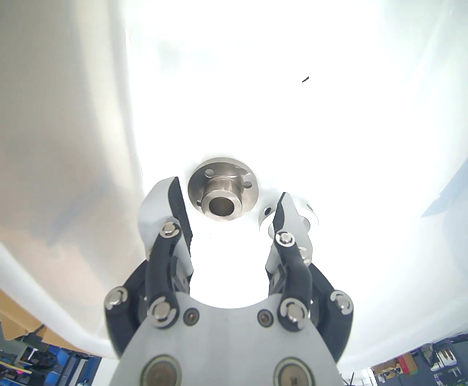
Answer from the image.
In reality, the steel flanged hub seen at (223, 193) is 5.3 centimetres wide.
